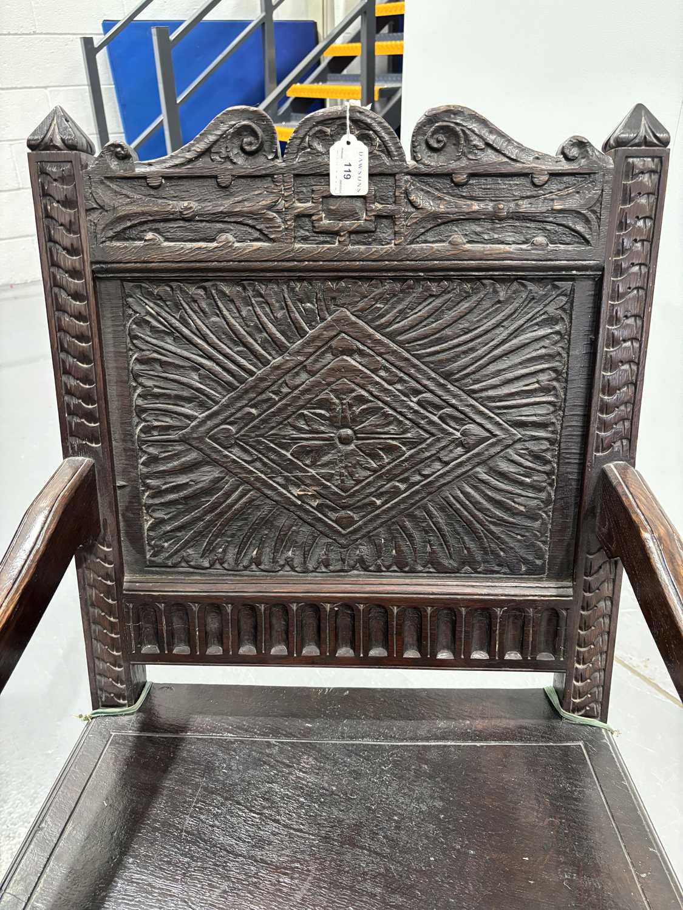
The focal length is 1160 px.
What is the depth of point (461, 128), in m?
1.16
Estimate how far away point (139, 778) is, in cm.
124.5
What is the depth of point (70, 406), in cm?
125.3
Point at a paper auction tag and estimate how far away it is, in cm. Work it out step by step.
Location: (349, 167)
Edge pixels: (348, 132), (349, 195)
Span in pixels = √((349 - 348)² + (195 - 132)²) = 63 px
Physical span ≈ 6.3 cm
Depth = focal length · physical span / span in pixels = 1160 · 6.3 / 63 = 116.0 cm
